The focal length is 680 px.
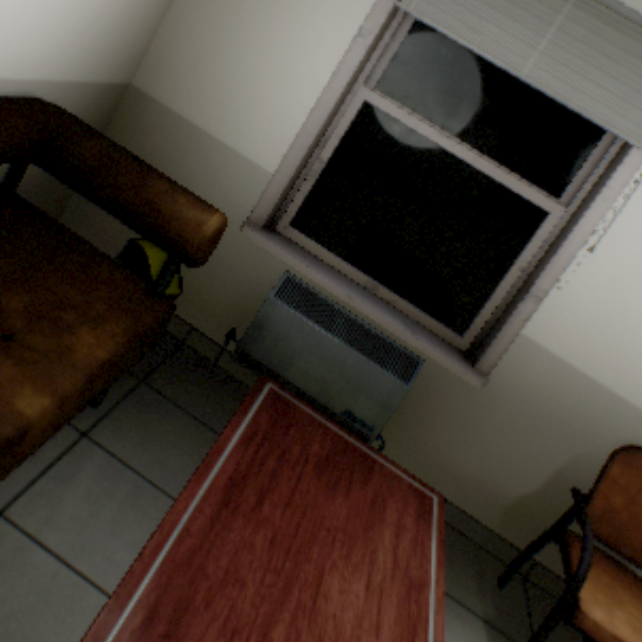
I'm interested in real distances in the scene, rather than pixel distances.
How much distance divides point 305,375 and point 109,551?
1304mm

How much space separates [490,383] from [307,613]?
1798mm

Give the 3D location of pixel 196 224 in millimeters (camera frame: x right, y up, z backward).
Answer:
(-457, 367, -2447)

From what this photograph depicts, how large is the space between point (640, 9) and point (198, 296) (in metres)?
2.43

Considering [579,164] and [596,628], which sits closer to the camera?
[596,628]

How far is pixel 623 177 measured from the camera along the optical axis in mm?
2930

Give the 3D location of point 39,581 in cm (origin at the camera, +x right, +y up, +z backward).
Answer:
(-81, -72, -211)

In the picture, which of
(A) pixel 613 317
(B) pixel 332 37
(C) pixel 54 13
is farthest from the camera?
(A) pixel 613 317

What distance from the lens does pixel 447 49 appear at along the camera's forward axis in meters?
3.06

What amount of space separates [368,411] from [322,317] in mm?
490

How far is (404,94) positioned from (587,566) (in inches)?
82.1

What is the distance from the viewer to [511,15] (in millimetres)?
2768

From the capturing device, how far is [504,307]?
3.33 metres

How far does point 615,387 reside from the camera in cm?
326

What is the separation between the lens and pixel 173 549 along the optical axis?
1.74 metres

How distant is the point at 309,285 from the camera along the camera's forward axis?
3.36 metres

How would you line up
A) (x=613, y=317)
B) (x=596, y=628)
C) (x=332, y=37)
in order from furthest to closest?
(x=613, y=317) > (x=332, y=37) > (x=596, y=628)

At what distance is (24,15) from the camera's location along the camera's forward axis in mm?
2134

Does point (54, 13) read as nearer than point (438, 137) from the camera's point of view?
Yes

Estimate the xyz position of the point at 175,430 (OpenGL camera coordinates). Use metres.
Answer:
(-0.62, -0.43, -2.99)

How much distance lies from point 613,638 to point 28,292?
237 centimetres

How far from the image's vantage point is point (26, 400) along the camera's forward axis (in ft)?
5.90

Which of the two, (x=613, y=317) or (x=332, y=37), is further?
(x=613, y=317)
